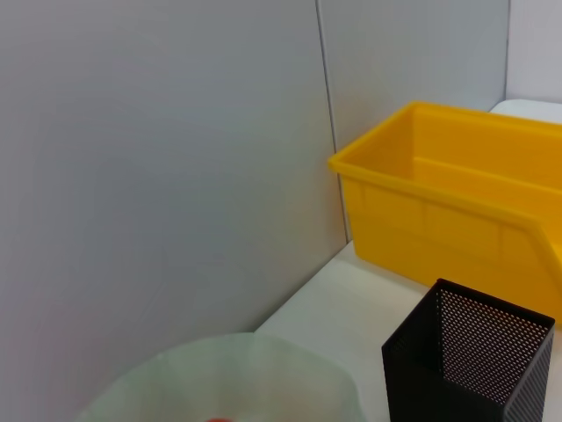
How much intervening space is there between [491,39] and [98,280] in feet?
1.975

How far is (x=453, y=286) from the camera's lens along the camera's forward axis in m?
0.344

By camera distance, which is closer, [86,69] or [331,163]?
[86,69]

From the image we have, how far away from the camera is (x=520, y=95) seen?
31.22 inches

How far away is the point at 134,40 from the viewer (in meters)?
0.329

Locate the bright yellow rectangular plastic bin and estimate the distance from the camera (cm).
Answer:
[457, 206], 41.3 cm

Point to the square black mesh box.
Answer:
(470, 360)

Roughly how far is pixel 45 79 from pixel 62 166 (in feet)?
0.167

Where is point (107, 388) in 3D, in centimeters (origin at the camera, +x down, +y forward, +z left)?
(12.7, 39.3, 12.2)

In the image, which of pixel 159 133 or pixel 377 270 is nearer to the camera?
pixel 159 133

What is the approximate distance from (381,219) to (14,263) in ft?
0.997

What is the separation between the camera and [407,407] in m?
0.325

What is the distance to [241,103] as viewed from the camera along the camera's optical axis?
0.408 metres

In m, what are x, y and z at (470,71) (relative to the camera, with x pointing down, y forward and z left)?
(-0.182, 0.692, -0.250)

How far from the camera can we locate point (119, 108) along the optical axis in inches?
13.19

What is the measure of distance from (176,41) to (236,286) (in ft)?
0.697

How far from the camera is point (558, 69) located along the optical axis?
0.743 meters

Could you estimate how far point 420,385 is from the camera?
305mm

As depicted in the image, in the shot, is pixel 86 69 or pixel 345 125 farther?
pixel 345 125
